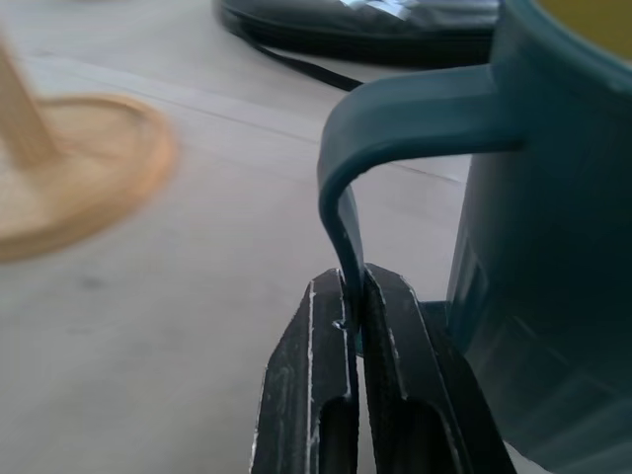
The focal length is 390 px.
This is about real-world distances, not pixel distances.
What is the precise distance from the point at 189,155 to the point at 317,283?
0.15m

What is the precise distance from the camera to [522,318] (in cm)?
6.8

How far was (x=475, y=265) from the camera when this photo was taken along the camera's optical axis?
2.85 inches

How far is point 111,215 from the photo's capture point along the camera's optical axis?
16.4 cm

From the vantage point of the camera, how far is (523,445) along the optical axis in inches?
3.55

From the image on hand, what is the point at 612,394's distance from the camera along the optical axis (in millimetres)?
66

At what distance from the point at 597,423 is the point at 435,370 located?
4.1cm

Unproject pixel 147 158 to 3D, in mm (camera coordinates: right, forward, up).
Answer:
(-81, 191, 39)

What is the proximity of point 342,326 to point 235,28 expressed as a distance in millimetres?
303

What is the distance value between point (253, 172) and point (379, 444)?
0.494 ft

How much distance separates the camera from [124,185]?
179 mm

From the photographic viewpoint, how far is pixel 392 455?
62 mm

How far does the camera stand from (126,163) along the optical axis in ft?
0.62

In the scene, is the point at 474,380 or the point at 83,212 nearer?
the point at 474,380

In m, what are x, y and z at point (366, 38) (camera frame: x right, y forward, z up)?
(0.036, 0.252, 0.129)

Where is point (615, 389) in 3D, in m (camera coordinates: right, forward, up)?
(0.052, 0.065, -0.026)

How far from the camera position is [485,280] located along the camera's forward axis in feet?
0.23

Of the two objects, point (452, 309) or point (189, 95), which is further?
point (189, 95)

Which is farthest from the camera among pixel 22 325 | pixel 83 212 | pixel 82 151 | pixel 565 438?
pixel 82 151

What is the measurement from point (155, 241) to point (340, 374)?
4.92 inches

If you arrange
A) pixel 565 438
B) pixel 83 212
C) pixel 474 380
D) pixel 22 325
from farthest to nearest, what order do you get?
pixel 83 212 → pixel 22 325 → pixel 565 438 → pixel 474 380

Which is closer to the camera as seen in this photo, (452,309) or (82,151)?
(452,309)

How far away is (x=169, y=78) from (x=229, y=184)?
0.13 metres
